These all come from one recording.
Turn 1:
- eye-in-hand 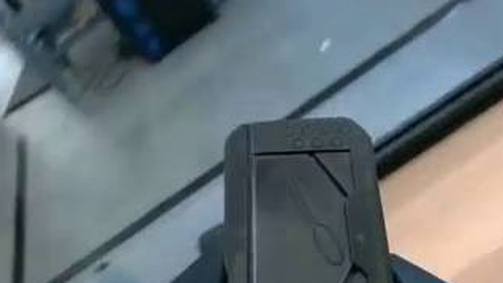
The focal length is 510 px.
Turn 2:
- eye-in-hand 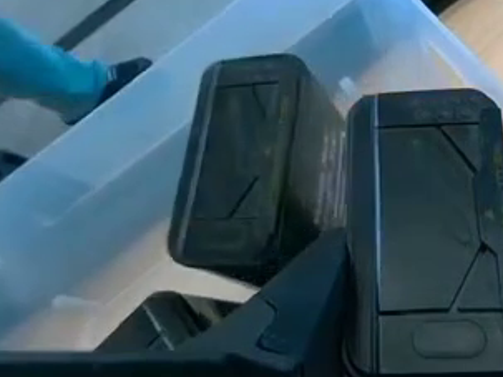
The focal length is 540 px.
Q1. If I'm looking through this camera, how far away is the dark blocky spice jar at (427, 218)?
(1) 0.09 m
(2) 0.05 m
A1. (1)

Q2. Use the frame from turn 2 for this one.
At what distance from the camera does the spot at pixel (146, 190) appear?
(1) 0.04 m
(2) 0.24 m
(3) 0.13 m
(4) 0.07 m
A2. (2)

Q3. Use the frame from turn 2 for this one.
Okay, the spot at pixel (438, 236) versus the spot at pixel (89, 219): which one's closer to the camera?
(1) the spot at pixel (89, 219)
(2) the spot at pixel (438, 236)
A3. (2)

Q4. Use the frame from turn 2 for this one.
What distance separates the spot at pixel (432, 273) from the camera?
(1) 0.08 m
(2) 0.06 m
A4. (1)

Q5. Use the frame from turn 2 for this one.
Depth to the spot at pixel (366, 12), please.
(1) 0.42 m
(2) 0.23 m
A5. (2)

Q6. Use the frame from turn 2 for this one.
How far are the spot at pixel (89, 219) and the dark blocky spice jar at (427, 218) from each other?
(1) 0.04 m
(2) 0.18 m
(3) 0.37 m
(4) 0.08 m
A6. (2)

